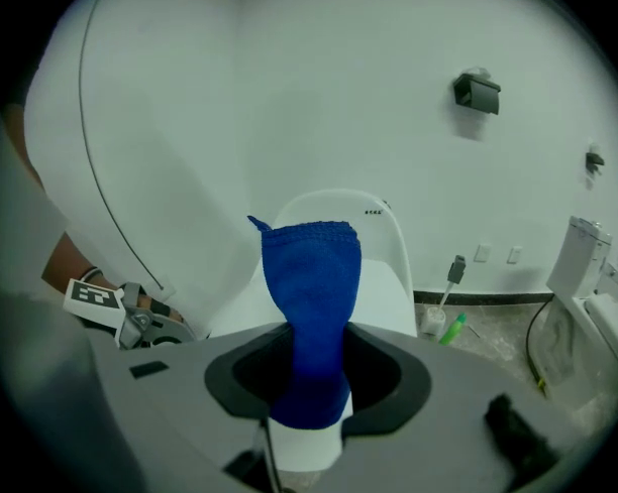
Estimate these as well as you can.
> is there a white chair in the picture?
yes, there is
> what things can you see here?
a blue cloth in the gripper, a white chair, a toilet, a brush, a green item on the floor, dark wall fixtures and someone's arm.
> distance from camera to the cloth at column 311, row 282? (Unit: cm) Roughly is fine.
Along the camera's viewing axis, the cloth at column 311, row 282 is 10 centimeters out.
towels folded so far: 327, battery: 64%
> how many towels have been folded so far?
327 towels
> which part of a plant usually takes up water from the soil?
the roots
> What's the length of the vector from the point at column 381, row 293 to the cloth at column 311, row 282? (Unit: cm) Roughly is fine.
The distance from the point at column 381, row 293 to the cloth at column 311, row 282 is 24 centimeters.
> Assess if the spot at pixel column 212, row 186 is at a larger distance from the camera than the point at column 381, row 293. Write 1 for yes and 0 for no.
1
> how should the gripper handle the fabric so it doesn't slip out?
keep a firm, steady pinch on it
